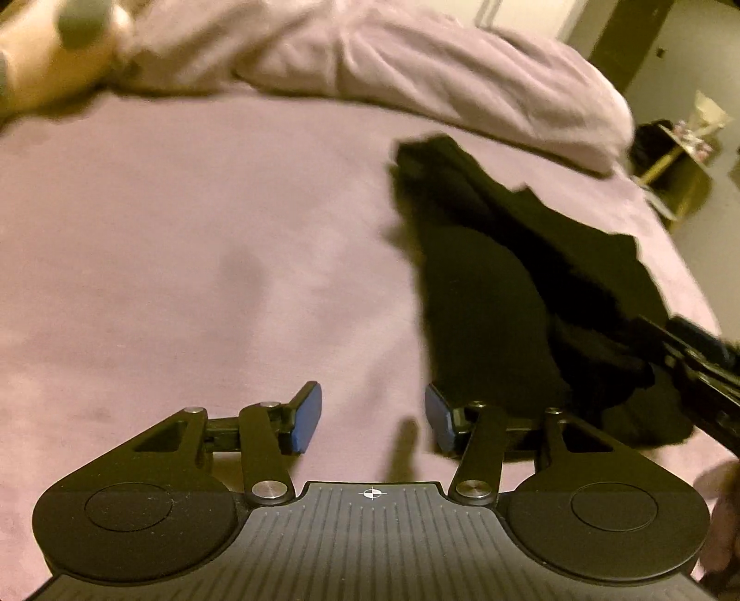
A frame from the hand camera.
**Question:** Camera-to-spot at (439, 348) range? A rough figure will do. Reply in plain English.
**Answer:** I'd estimate 19cm.

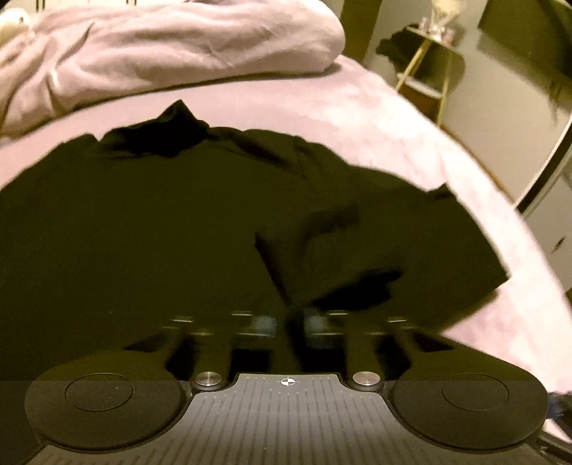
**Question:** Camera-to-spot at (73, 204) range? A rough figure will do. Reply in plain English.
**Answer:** I'd estimate 18cm.

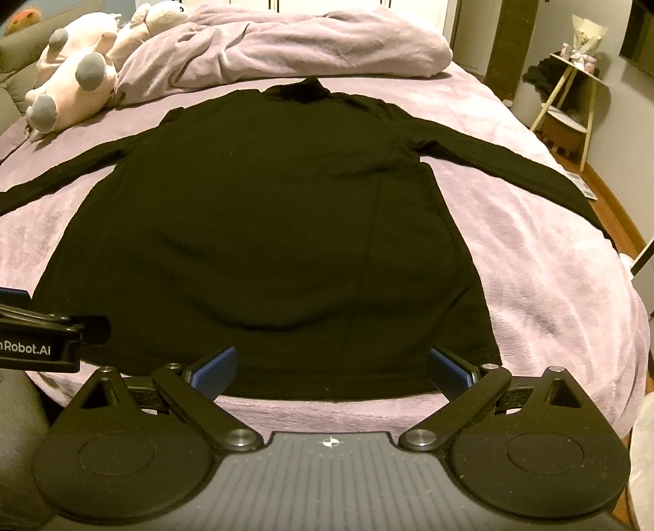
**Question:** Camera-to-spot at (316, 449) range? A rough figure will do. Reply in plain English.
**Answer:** I'd estimate 5cm.

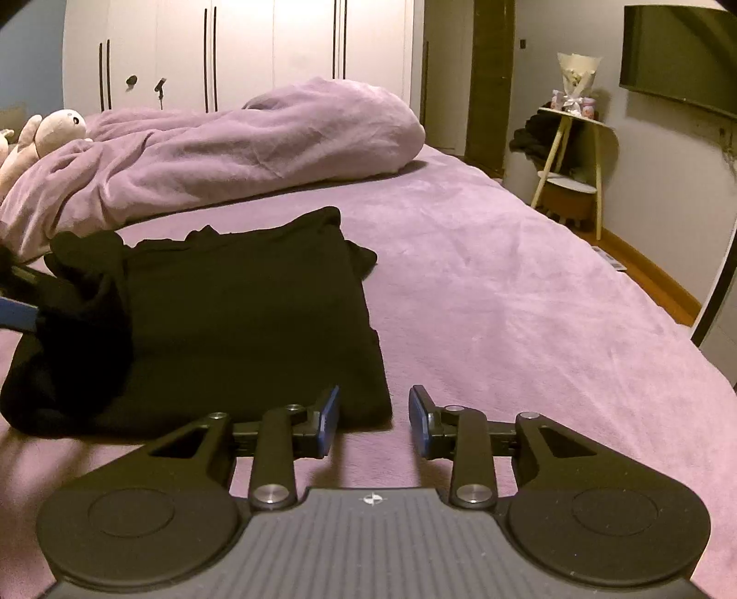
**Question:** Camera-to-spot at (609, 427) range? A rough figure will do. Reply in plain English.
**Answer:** I'd estimate 15cm.

